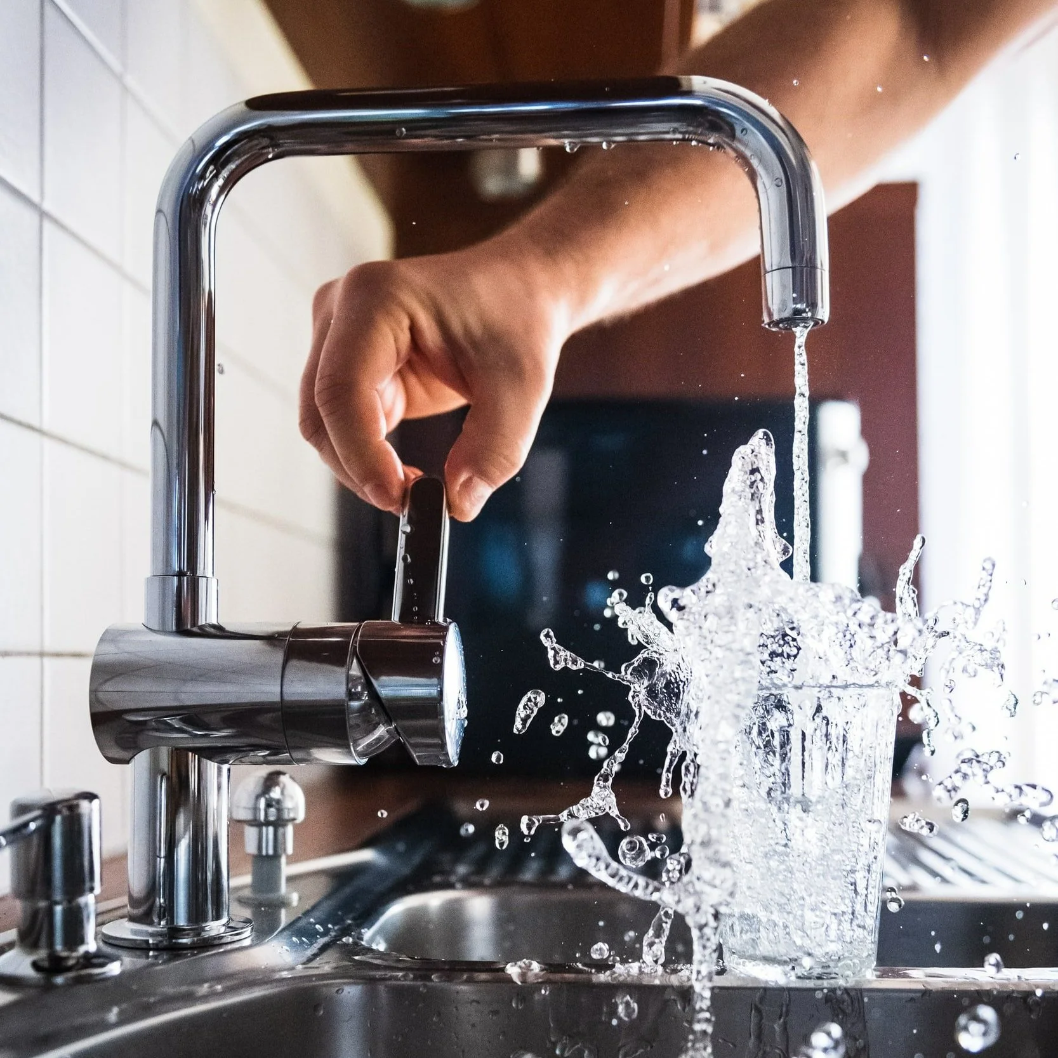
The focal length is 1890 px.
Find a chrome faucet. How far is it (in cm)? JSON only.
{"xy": [344, 667], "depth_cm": 61.6}
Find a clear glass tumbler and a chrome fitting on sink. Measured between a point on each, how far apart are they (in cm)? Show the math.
Clear glass tumbler: at (810, 833), depth ≈ 65.3 cm
Chrome fitting on sink: at (269, 833), depth ≈ 73.7 cm
Difference in the image plane ≈ 19.9 cm
Depth difference = 73.7 - 65.3 = 8.4 cm
Distance = √(difference in the image plane² + depth difference²) = √(19.9² + 8.4²) = 21.6 cm
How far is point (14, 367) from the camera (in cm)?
71.7
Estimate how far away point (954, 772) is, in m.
0.994
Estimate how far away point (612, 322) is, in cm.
96.6
